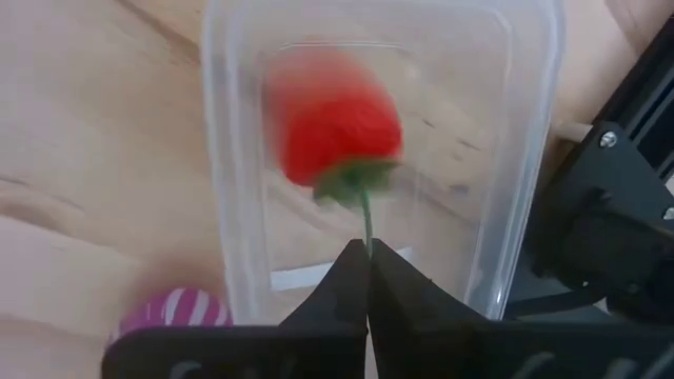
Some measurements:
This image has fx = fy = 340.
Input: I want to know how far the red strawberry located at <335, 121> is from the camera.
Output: 13.2 cm
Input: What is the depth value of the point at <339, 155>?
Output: 13.0 cm
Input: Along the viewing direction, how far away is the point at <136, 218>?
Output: 14.4 cm
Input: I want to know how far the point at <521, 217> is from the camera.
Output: 22.0 cm
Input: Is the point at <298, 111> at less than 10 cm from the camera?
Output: No
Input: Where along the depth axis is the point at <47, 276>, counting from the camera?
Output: 14.1 cm
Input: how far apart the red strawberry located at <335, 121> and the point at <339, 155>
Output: 1.3 cm
